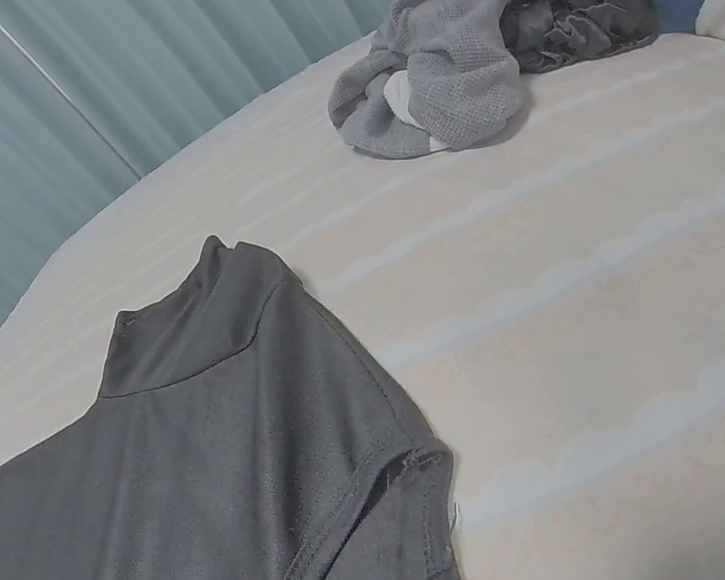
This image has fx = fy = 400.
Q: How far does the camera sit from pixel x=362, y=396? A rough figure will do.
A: Approximately 0.17 m.
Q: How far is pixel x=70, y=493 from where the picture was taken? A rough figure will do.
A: Approximately 0.19 m.
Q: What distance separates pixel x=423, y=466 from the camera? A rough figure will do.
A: Approximately 0.14 m.
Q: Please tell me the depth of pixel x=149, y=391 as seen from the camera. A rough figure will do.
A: Approximately 0.23 m.
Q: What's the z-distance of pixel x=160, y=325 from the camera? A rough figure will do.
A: Approximately 0.29 m.
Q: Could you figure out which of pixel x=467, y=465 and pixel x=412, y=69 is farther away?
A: Pixel x=412, y=69.
